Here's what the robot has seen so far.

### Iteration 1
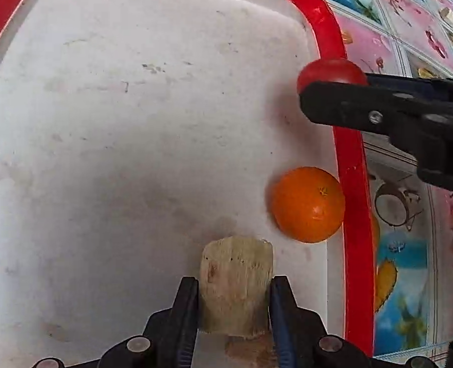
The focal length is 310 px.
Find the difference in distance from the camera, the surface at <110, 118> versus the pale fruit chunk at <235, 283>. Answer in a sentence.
The difference in camera distance, the surface at <110, 118> minus the pale fruit chunk at <235, 283>, is 3.3 cm.
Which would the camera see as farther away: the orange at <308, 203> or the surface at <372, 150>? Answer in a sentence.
Looking at the orange at <308, 203> and the surface at <372, 150>, the one further back is the surface at <372, 150>.

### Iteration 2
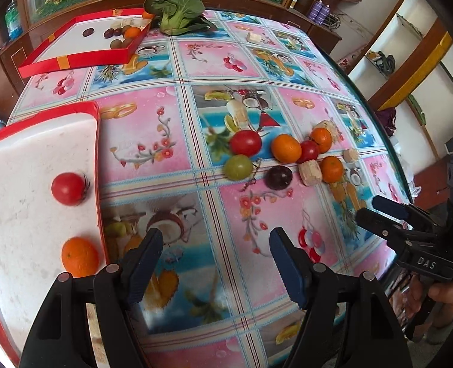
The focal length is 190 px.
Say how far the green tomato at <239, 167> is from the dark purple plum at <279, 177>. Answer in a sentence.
From the green tomato at <239, 167> to the dark purple plum at <279, 177> it is 4.4 cm.
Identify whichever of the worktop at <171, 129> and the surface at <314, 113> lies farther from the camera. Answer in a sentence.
Comparing the worktop at <171, 129> with the surface at <314, 113>, the object at greater depth is the surface at <314, 113>.
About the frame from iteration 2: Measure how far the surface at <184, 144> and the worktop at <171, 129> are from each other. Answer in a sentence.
The distance of the surface at <184, 144> from the worktop at <171, 129> is about 2.5 cm.

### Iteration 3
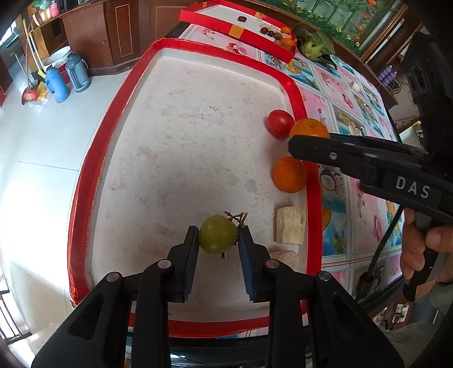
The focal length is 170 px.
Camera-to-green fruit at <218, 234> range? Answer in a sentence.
Relative to the camera, the green fruit at <218, 234> sits at a depth of 10.7 cm.
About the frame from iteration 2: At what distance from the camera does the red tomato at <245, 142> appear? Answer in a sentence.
The camera sees the red tomato at <245, 142> at a depth of 18.0 cm.

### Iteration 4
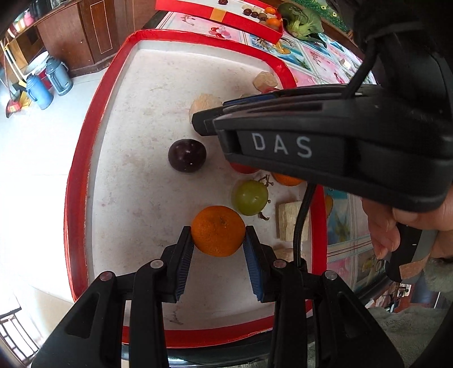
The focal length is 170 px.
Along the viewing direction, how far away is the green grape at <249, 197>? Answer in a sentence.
Measured from the camera, the green grape at <249, 197> is 12.7 cm away.
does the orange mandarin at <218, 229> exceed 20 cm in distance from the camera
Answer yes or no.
no
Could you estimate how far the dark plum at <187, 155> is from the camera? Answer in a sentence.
From the lens, the dark plum at <187, 155> is about 11.8 cm away.

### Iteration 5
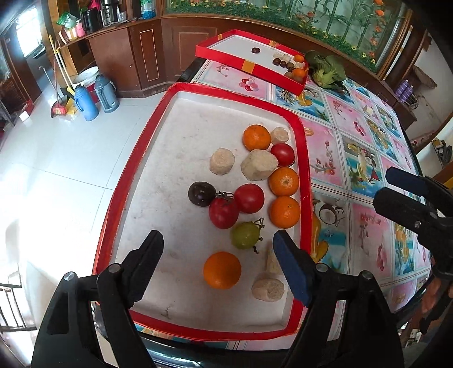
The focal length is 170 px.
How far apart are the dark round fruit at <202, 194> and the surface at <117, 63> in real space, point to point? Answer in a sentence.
As the crow flies, the dark round fruit at <202, 194> to the surface at <117, 63> is 150.3 cm.
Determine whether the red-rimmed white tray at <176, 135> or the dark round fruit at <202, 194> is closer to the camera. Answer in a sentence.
Between the red-rimmed white tray at <176, 135> and the dark round fruit at <202, 194>, the lens is nearest to the dark round fruit.

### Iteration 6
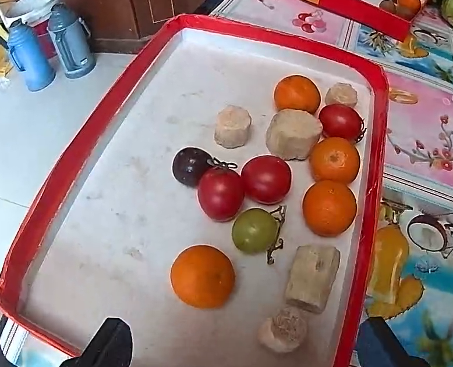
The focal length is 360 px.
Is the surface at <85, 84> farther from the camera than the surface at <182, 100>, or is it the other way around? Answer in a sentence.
Checking the surface at <85, 84> against the surface at <182, 100>, the farther from the camera turns out to be the surface at <85, 84>.
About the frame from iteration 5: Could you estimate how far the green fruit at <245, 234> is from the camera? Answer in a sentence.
The camera sees the green fruit at <245, 234> at a depth of 16.0 cm.
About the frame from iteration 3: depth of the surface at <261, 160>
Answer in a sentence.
The z-distance from the camera to the surface at <261, 160> is 17.3 cm.
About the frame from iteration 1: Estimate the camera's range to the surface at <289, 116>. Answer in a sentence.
Relative to the camera, the surface at <289, 116> sits at a depth of 17.4 cm.
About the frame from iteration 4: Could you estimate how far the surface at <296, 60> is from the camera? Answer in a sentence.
From where the picture was taken, the surface at <296, 60> is about 24.4 cm away.
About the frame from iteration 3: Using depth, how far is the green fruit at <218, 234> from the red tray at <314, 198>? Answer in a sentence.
The red tray at <314, 198> lies at a distance from the green fruit at <218, 234> of about 11.1 cm.
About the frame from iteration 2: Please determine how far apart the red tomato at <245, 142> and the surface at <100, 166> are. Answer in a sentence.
The distance from the red tomato at <245, 142> to the surface at <100, 166> is 15.0 cm.
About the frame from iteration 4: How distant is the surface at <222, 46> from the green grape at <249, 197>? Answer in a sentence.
The surface at <222, 46> lies at a distance from the green grape at <249, 197> of about 19.0 cm.
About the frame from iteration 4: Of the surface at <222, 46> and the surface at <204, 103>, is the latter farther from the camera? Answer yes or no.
no
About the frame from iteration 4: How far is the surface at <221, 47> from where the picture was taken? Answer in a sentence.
The surface at <221, 47> sits 16.9 cm from the camera.
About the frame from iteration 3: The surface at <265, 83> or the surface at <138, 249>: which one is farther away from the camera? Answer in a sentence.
Depth comparison of the surface at <265, 83> and the surface at <138, 249>: the farther is the surface at <265, 83>.
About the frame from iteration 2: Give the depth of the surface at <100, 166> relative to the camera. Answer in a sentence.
The distance from the camera to the surface at <100, 166> comes out to 15.6 cm.
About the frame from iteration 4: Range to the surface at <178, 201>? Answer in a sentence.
From where the picture was taken, the surface at <178, 201> is about 13.1 cm away.
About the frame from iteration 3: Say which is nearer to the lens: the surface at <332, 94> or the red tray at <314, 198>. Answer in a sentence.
Out of the surface at <332, 94> and the red tray at <314, 198>, closest to the camera is the red tray at <314, 198>.
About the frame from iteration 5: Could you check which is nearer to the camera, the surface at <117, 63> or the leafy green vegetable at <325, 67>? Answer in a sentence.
The nearer to the camera, of the surface at <117, 63> and the leafy green vegetable at <325, 67>, is the leafy green vegetable at <325, 67>.
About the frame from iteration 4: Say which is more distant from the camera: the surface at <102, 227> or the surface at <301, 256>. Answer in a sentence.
When the surface at <102, 227> and the surface at <301, 256> are compared by camera distance, the farther is the surface at <301, 256>.
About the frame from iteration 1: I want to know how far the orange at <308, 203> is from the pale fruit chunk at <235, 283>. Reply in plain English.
Straight-line distance, the orange at <308, 203> to the pale fruit chunk at <235, 283>: 4.9 cm.
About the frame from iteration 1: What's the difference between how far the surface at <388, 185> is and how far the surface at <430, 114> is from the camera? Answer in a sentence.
With the surface at <430, 114> set to zero depth, the surface at <388, 185> sits at 11.2 cm.
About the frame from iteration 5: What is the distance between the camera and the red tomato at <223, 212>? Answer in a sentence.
From where the picture was taken, the red tomato at <223, 212> is about 16.0 cm away.
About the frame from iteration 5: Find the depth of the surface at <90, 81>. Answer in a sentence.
The distance from the camera to the surface at <90, 81> is 98.2 cm.
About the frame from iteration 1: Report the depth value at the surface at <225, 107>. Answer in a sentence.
Measured from the camera, the surface at <225, 107> is 16.0 cm away.
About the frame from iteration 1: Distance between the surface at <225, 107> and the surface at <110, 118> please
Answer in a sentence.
The distance from the surface at <225, 107> to the surface at <110, 118> is 6.0 cm.
